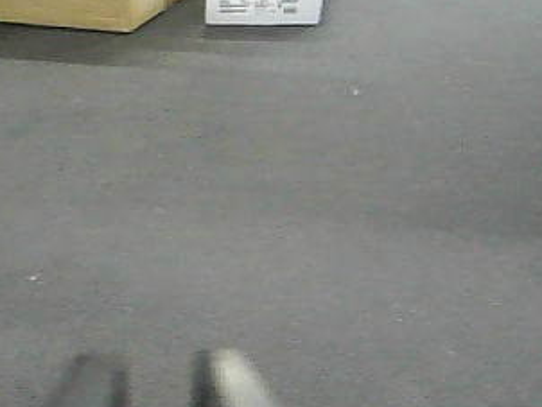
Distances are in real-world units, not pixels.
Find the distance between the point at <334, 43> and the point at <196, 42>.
0.160 m
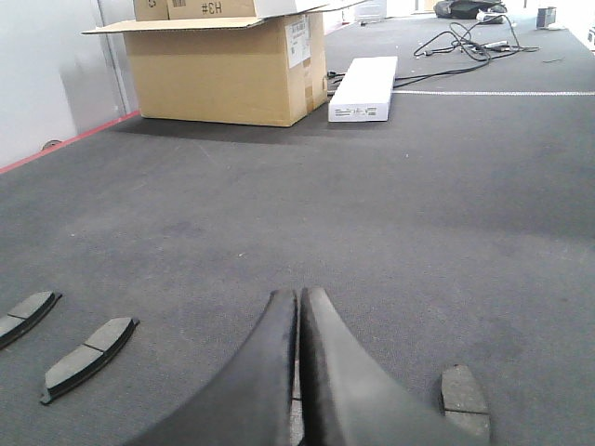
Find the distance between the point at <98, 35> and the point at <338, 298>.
1.109 m
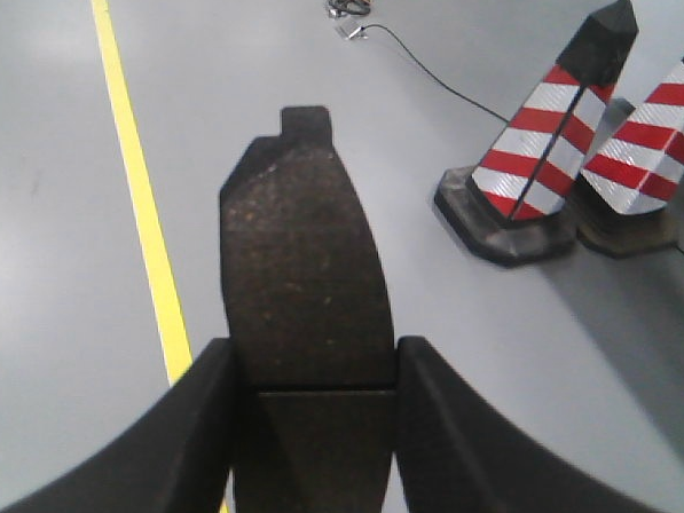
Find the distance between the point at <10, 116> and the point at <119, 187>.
0.432 m
